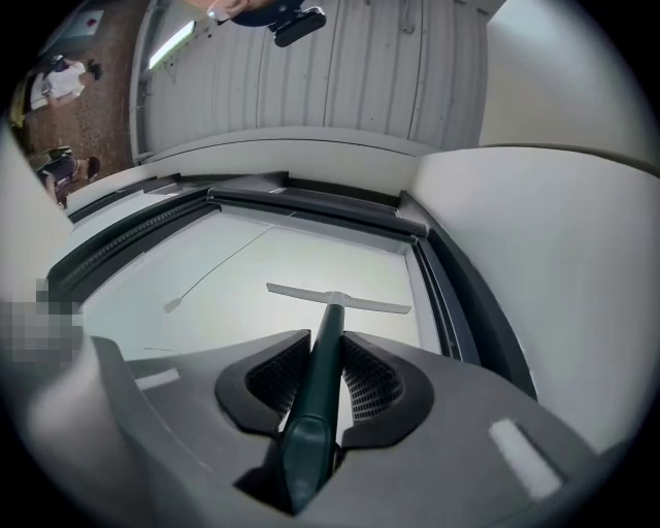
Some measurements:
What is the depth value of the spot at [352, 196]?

1.04 meters.

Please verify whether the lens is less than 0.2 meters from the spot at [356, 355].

Yes.

